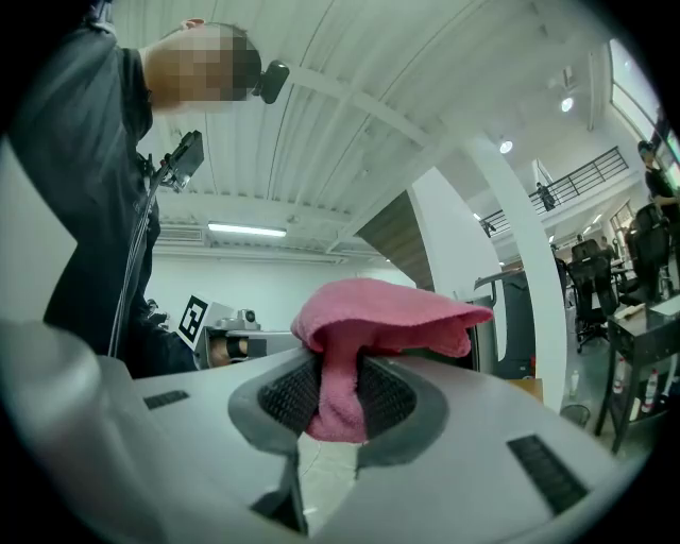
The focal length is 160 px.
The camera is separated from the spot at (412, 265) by 10.5 feet.
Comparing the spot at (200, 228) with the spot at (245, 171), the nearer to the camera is the spot at (245, 171).
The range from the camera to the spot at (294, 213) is 7.6 feet.
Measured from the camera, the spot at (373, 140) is 4.8 feet away.
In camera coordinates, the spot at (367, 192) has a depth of 7.4 feet.
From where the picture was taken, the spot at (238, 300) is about 9.5 feet away.
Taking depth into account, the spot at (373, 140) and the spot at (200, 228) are 9.6 feet apart.
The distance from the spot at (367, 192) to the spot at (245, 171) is 5.5 feet.
